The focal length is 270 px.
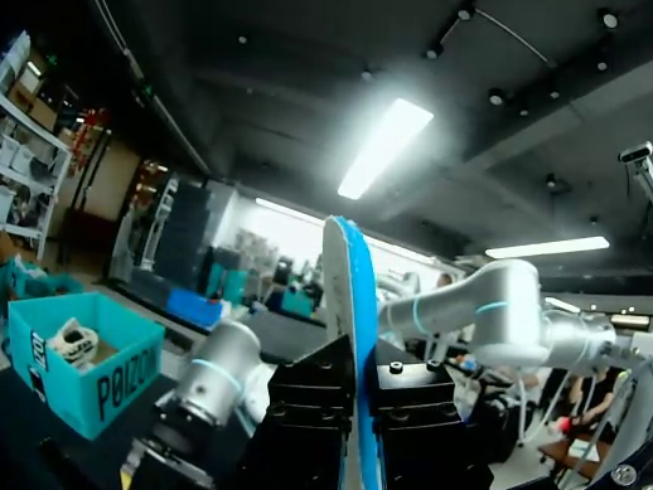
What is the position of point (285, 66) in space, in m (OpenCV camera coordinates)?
(-0.444, -1.690, 2.109)

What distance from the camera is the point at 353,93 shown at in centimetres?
221.0

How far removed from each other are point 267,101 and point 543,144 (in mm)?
2950

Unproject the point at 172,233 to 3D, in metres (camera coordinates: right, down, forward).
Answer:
(-1.355, -0.095, 2.049)

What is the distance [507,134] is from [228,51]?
2.707 meters

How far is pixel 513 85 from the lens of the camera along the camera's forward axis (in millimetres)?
1352

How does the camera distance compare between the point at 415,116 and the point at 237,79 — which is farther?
the point at 237,79

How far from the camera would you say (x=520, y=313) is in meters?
0.333

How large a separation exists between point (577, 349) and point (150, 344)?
40.46 inches

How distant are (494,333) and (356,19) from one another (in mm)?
2083

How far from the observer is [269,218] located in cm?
454.5

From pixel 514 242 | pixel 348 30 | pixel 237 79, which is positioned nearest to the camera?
pixel 348 30

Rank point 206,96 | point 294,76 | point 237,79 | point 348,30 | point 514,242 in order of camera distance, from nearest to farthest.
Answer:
point 348,30, point 294,76, point 237,79, point 206,96, point 514,242

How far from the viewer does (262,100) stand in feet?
8.915

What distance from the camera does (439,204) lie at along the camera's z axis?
350.0 centimetres

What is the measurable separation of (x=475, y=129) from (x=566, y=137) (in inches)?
35.24

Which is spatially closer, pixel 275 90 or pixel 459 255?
pixel 275 90

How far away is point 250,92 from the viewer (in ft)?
8.679

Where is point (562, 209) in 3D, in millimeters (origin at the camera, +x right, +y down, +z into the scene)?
(2922, -450, 2338)

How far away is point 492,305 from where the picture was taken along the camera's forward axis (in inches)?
14.31

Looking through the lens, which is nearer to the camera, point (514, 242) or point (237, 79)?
point (237, 79)

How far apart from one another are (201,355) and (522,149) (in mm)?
2313

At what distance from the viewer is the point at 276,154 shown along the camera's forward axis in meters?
3.831
